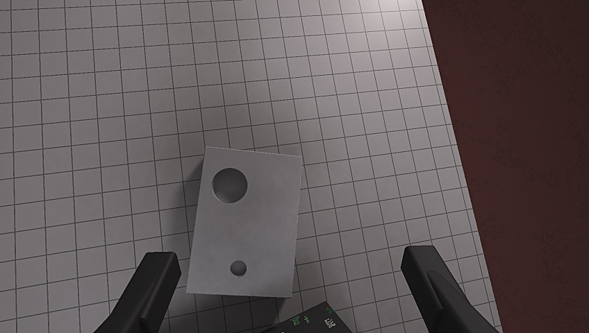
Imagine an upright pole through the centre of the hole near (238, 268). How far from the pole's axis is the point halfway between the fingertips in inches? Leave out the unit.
1.2

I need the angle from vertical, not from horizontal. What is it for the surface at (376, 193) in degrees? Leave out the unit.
90

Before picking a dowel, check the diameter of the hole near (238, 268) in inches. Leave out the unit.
0.5

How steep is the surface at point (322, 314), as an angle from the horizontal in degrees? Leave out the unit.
90

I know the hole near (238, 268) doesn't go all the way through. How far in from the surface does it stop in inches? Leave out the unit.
0.2

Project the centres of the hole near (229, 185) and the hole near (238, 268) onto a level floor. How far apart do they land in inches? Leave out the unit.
2.3

